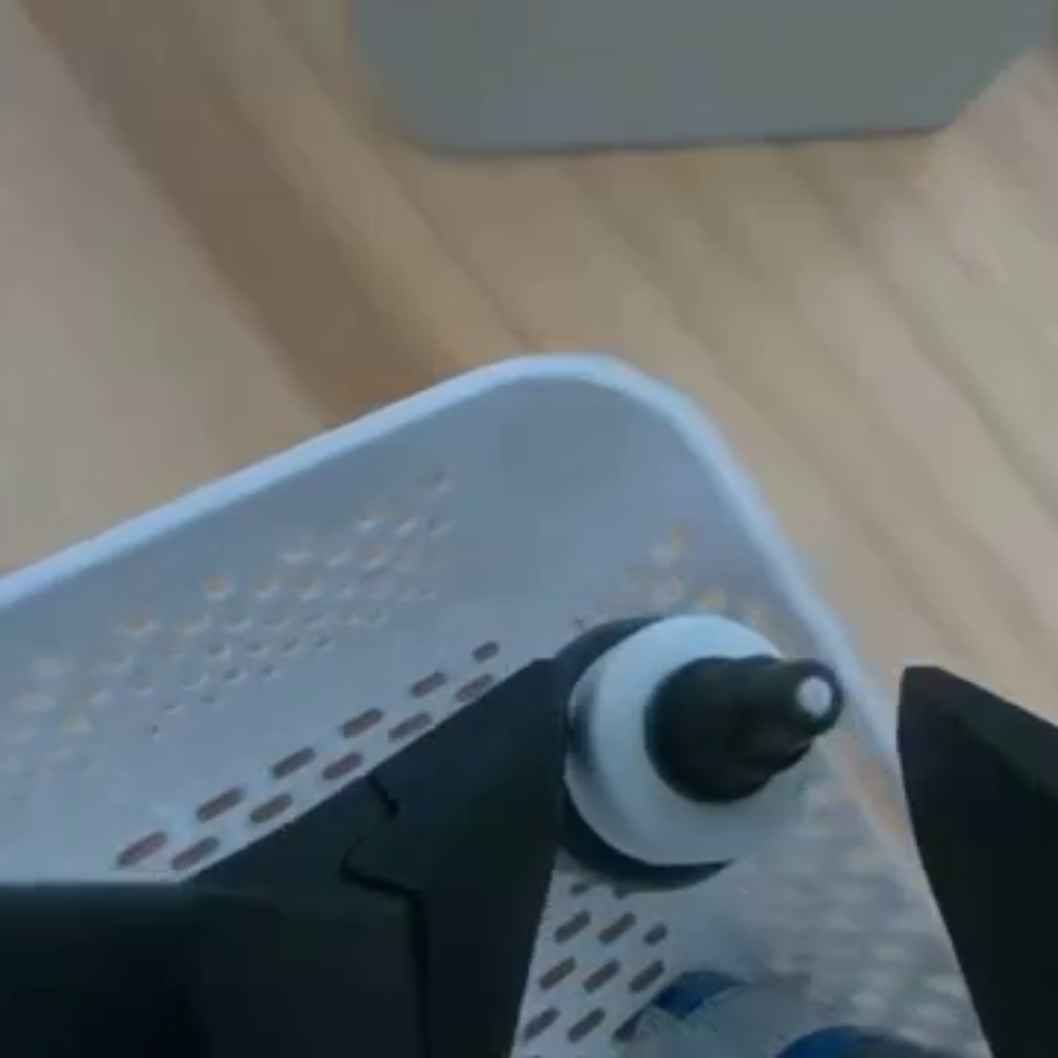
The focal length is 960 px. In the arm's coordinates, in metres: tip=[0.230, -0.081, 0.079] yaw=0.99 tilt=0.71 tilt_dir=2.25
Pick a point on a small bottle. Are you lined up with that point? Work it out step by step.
Small bottle: at (712, 1015)
Spot straight below the gripper: (755, 696)
Gap right in the picture ≈ 0.021 m (measured parallel to the ground, though from here the point appears left of the landing spot)
Gap up in the picture ≈ -0.047 m
Picture right, in the arm's axes = (cos(yaw), sin(yaw)) = (cos(0.99), sin(0.99)) = (0.549, 0.836)
Picture up, in the arm's axes = (-sin(yaw), cos(yaw)) = (-0.836, 0.549)
Move = gap right × picture right + gap up × picture up = 0.021 × (0.549, 0.836) + (-0.047) × (-0.836, 0.549) = (0.051, -0.008) m
Goal = tip + move = (0.230, -0.081) + (0.051, -0.008) = (0.281, -0.089) m
Length of the move = √(0.051² + (-0.008)²) = 0.052 m
Lined up (within 0.02 m)? 0.052 ≥ 0.02, so no
